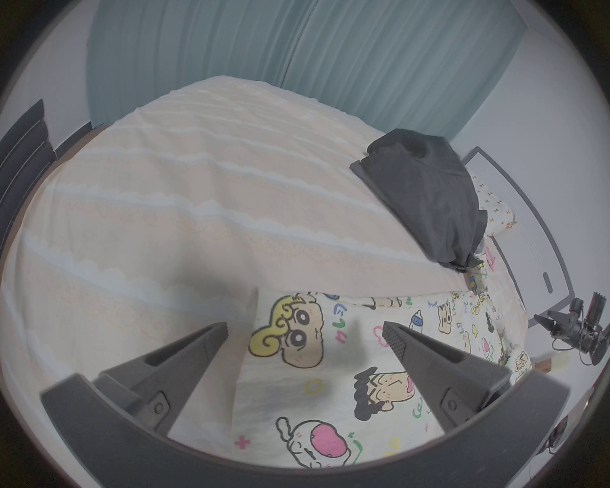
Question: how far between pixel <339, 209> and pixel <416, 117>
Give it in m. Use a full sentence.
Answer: The actual distance between pixel <339, 209> and pixel <416, 117> is close to 1.653 m.

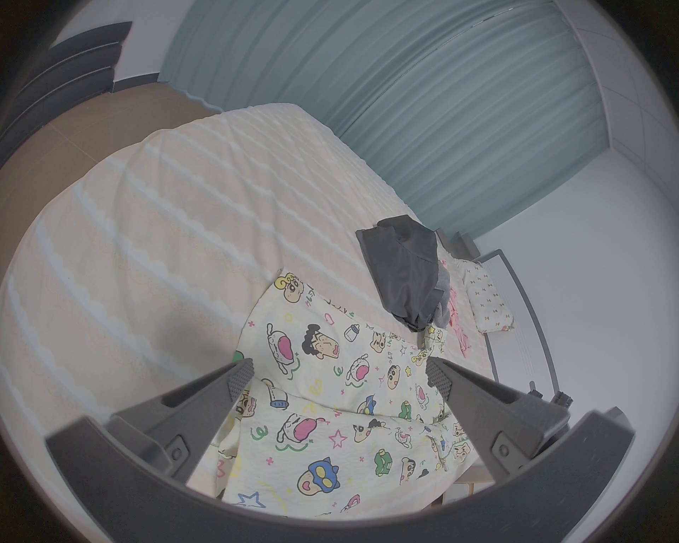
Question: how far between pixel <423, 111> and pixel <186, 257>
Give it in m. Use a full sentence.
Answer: The actual distance between pixel <423, 111> and pixel <186, 257> is close to 1.524 m.

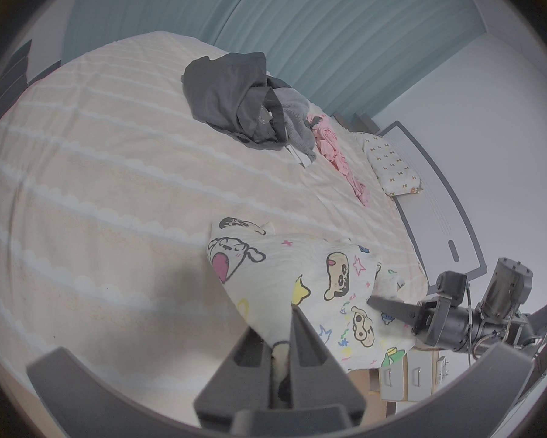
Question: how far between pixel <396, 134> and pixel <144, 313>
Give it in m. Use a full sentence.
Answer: The actual distance between pixel <396, 134> and pixel <144, 313> is close to 1.865 m.

